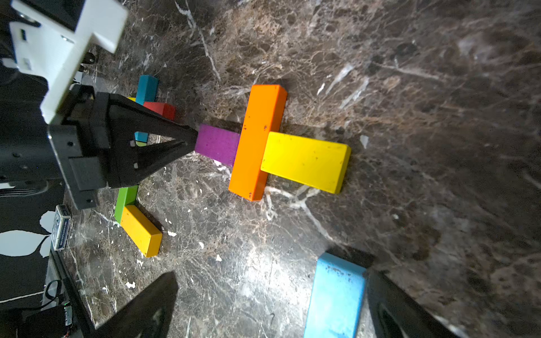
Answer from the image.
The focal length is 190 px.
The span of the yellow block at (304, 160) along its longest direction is 6.1 centimeters.
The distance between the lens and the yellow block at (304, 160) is 13.1 centimeters.
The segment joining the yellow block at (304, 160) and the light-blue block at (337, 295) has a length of 8.0 centimeters.
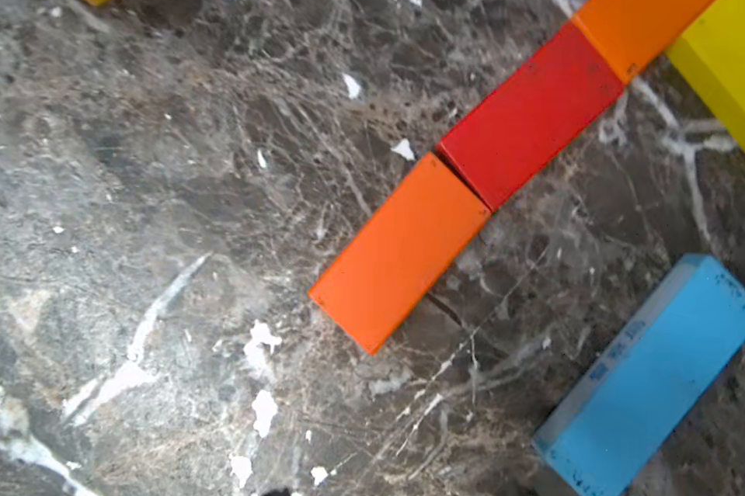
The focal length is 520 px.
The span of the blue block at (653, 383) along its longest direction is 8.7 centimeters.
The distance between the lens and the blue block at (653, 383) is 17.7 centimeters.
